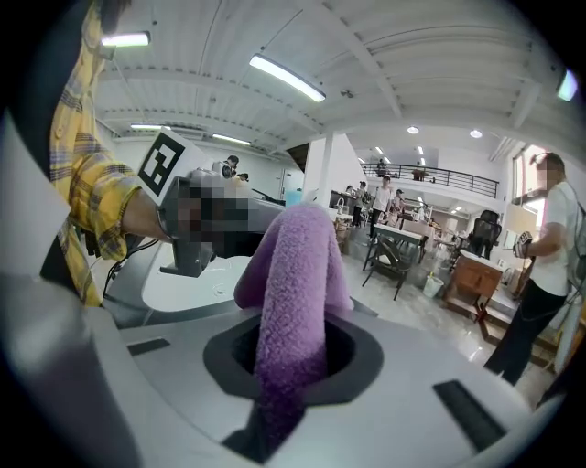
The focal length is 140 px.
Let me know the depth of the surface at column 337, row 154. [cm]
around 320.9cm
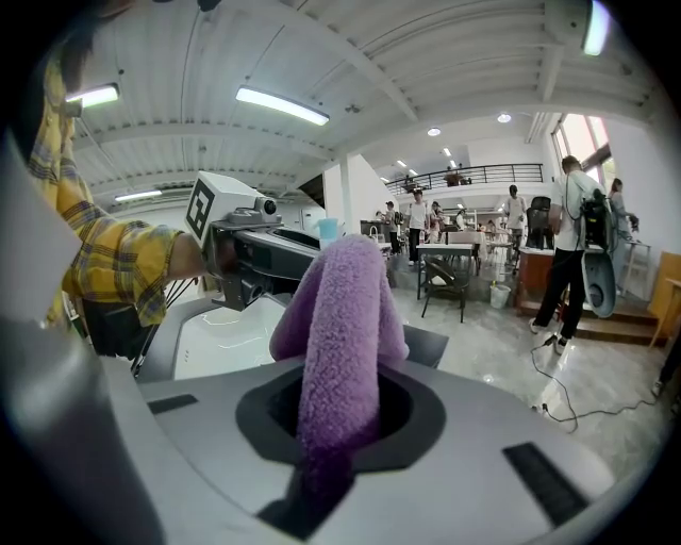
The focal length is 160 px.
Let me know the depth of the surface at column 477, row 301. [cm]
around 189.4cm
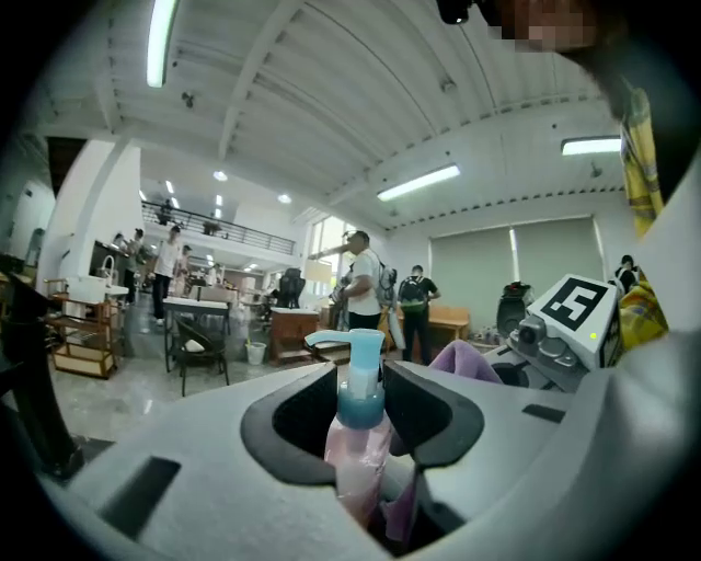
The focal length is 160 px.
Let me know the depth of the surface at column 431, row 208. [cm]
around 305.8cm
